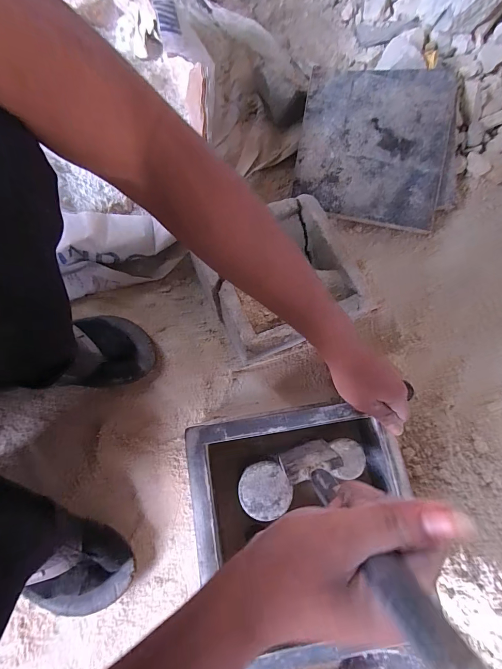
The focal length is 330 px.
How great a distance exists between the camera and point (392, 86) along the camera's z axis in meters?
0.57

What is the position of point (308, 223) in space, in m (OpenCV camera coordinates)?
(0.086, -0.167, 0.492)

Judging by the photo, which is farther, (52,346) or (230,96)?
(230,96)

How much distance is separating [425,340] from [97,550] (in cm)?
56.7

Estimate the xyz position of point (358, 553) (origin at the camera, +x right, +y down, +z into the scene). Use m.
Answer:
(0.053, 0.108, 0.161)

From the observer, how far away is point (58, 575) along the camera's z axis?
0.41 m

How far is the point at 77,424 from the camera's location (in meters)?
0.49

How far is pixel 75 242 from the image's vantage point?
1.517 feet

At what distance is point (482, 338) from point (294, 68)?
0.60 m

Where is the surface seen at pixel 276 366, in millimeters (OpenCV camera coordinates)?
(40, 50, 517)

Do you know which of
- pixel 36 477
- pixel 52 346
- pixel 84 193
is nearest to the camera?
pixel 52 346

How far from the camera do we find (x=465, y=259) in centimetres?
58.5

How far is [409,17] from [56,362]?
35.65 inches

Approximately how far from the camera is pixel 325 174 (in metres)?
0.57

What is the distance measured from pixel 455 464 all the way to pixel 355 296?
288mm

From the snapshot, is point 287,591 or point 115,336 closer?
point 287,591

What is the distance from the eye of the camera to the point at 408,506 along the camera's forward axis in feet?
0.53

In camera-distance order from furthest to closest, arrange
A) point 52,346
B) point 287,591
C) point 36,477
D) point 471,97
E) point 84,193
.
1. point 471,97
2. point 84,193
3. point 36,477
4. point 52,346
5. point 287,591

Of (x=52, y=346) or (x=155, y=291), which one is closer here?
(x=52, y=346)

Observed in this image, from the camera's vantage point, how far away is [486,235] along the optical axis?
1.999 ft

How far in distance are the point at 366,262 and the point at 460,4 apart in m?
0.49

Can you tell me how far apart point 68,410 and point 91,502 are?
0.14 meters

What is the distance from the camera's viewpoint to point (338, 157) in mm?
569
